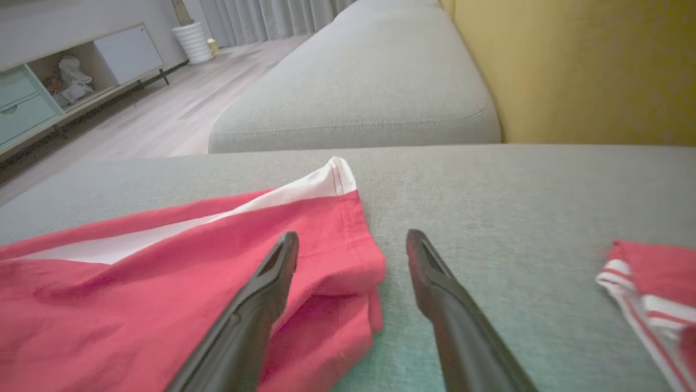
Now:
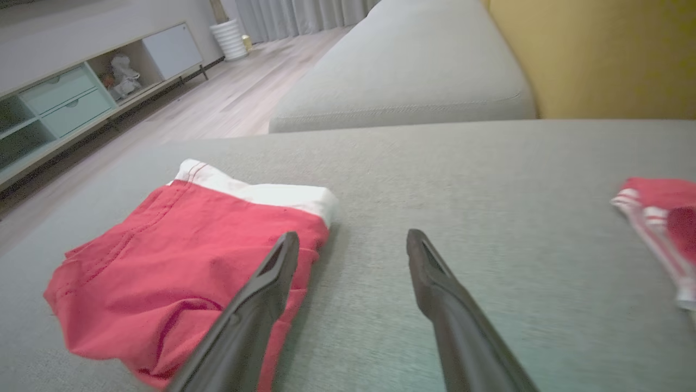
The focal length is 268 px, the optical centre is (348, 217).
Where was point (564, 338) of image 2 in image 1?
out of view
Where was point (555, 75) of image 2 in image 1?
[520, 91]
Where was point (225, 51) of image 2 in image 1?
[189, 55]
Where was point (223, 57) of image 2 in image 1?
[186, 61]
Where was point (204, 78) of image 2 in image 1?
[165, 83]
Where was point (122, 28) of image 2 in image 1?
[72, 29]
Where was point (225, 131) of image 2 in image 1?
[181, 140]
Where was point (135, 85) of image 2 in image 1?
[86, 89]
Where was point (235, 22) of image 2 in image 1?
[199, 25]
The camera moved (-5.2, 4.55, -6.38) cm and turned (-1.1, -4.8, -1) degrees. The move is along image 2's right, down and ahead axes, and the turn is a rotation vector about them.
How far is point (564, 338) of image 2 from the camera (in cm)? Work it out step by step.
Match in image 1: out of view, so can't triangulate
Estimated depth ≈ 14.4 cm
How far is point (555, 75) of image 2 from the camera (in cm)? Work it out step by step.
Match in image 1: (520, 91)
Lens distortion: too large to triangulate
Estimated depth ≈ 43.9 cm
